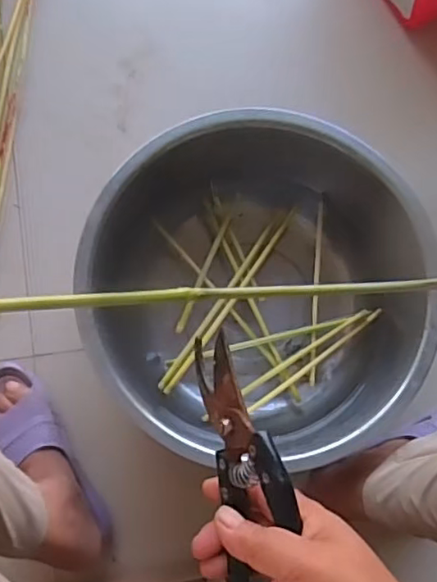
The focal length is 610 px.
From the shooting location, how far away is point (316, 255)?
0.754 meters

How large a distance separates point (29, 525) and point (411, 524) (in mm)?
356

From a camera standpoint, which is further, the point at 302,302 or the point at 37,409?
the point at 302,302

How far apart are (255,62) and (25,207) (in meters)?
0.378

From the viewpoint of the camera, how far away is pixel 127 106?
82.0cm

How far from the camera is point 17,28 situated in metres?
0.828

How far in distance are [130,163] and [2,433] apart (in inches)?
13.04

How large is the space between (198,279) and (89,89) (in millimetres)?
300

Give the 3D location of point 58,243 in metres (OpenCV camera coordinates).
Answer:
(-0.204, -0.060, 0.781)

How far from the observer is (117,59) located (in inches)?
32.61

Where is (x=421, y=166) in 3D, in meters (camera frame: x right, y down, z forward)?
(0.326, -0.198, 0.996)

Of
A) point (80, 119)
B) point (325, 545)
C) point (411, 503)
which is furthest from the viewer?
point (80, 119)

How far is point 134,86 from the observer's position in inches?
32.62

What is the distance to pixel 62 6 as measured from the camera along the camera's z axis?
834 millimetres

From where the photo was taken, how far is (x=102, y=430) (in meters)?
0.736

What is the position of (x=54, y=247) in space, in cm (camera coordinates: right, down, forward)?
(-20.9, -5.4, 78.0)

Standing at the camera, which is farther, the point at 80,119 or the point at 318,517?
the point at 80,119

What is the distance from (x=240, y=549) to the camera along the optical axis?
29.4 centimetres

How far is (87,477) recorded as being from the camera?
0.716 meters

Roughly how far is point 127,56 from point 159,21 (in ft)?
0.234

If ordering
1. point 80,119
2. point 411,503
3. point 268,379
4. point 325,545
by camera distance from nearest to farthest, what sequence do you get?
1. point 325,545
2. point 411,503
3. point 268,379
4. point 80,119

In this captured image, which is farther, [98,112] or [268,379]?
[98,112]

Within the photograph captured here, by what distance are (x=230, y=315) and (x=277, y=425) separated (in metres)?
0.149
